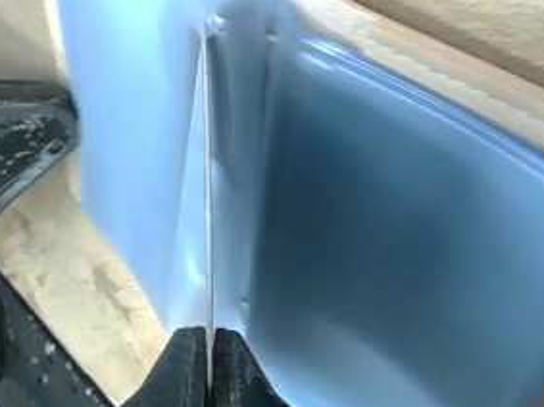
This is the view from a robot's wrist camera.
I want the one farther from the camera, the spot at x=222, y=404 or the spot at x=398, y=267.
The spot at x=398, y=267 is the farther one.
dist the spot at x=295, y=156 to the spot at x=147, y=35 in inches?
Around 1.6 inches, point to point.
what's the real distance the spot at x=291, y=275 to the spot at x=235, y=198
[inches]
Best guess: 0.8 inches.
distance camera the spot at x=295, y=156
[inches]
Maybe 5.7 inches.
What's the 3D distance the spot at x=398, y=267 to the spot at x=222, y=404 in inches?
It comes to 1.9 inches.
Does the spot at x=147, y=35 lie beyond 4 inches of the camera? Answer yes or no.
Yes.
How far into the scene is the spot at x=235, y=198, counting from the camera in inches?
That's 6.2 inches.
Distance of the spot at x=291, y=275 from camera < 10 inches? Answer yes or no.
Yes.
